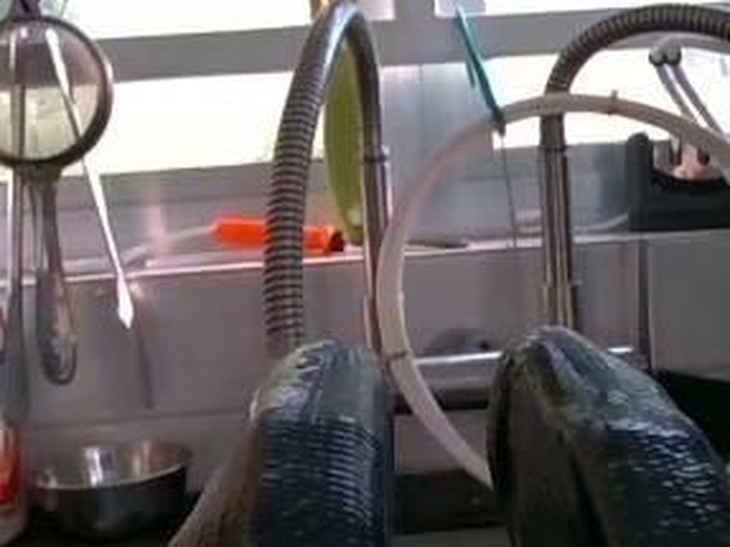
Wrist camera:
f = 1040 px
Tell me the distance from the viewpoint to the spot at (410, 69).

Close to 591 millimeters.

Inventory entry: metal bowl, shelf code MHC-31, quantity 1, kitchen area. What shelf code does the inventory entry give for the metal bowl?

MHC-31

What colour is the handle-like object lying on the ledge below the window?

Bright orange

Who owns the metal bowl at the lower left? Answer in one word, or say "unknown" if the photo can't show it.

Unknown

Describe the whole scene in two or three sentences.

The view looks across a cluttered kitchen-like area towards bright windows, with two dark, ridged gripper fingers in the foreground. Curved ribbed metal pipes and a pale hoop stand behind them, and utensils hang on the left. A metal bowl sits at the lower left, and a few brightly coloured items are near the window ledge.

